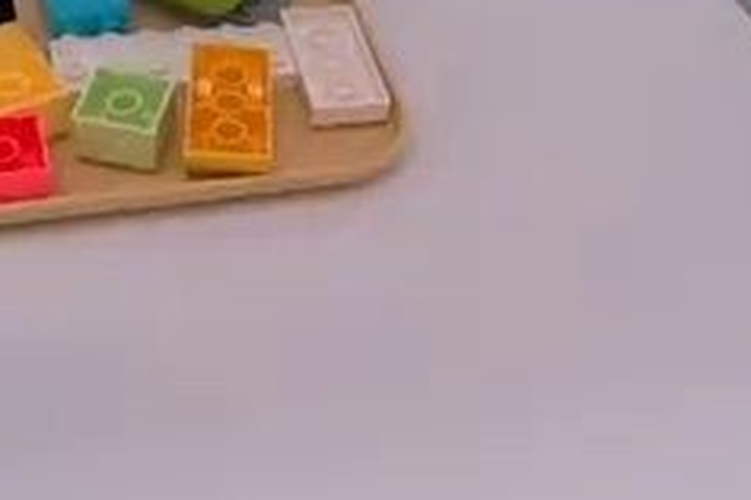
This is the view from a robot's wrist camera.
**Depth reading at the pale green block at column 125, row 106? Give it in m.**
0.467 m.

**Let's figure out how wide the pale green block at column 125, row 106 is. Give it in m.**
0.035 m.

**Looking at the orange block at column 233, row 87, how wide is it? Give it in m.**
0.034 m.

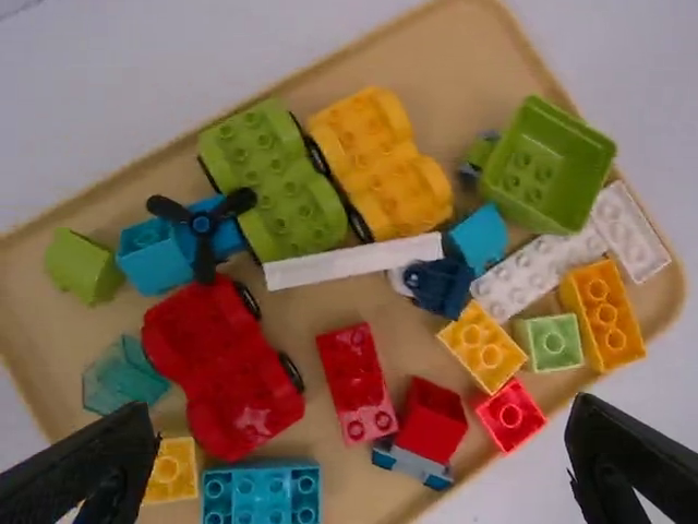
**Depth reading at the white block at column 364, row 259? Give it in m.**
0.228 m.

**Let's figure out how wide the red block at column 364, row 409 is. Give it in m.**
0.031 m.

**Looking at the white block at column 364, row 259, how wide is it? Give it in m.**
0.015 m.

